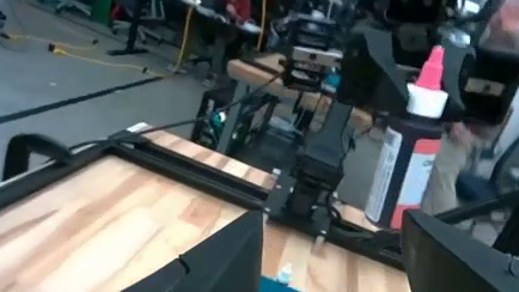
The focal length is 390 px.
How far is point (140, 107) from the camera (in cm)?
313.8
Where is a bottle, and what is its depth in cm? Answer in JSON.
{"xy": [413, 132], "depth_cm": 23.6}
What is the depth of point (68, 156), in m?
0.598
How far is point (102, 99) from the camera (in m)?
3.003
